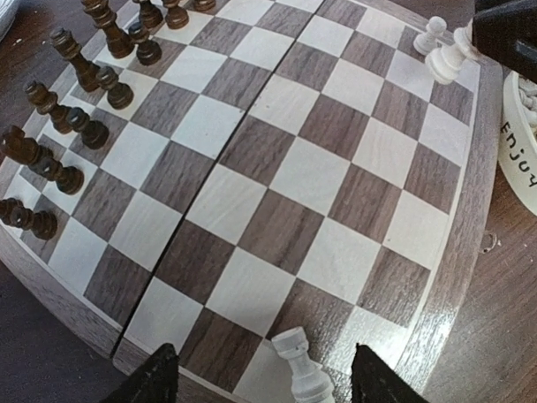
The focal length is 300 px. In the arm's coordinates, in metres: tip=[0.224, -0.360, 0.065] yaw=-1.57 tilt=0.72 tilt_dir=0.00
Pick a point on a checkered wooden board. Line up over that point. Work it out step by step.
Checkered wooden board: pixel (270, 192)
Spot straight below the gripper: (265, 347)
Gap right in the image ≈ 0.002 m
Gap up in the image ≈ 0.070 m
Image right, in the arm's axes = (cos(yaw), sin(yaw)) = (cos(-1.57), sin(-1.57)) = (0.001, -1.000)
Image up, in the arm's axes = (-sin(yaw), cos(yaw)) = (1.000, 0.001)
Move = gap right · image right + gap up · image up = 0.002 · (0.001, -1.000) + 0.070 · (1.000, 0.001) = (0.070, -0.002) m
New position = tip + move = (0.224, -0.360) + (0.070, -0.002) = (0.294, -0.362) m
Length of the move = √(0.070² + (-0.002)²) = 0.070 m
Already lined up (within 0.02 m)? 0.070 ≥ 0.02, so no
